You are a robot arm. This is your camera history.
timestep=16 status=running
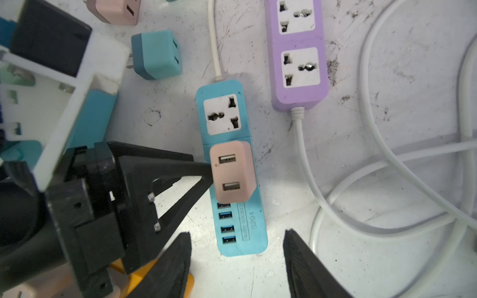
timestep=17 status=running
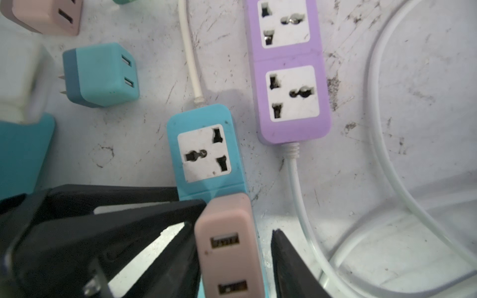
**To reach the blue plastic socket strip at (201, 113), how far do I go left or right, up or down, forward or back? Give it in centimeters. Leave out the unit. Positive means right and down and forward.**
[-2.3, -5.1, 5.7]

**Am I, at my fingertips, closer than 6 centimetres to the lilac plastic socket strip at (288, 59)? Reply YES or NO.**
NO.

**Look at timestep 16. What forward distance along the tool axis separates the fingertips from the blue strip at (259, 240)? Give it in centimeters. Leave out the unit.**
4.1

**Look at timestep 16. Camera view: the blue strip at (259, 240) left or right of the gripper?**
right

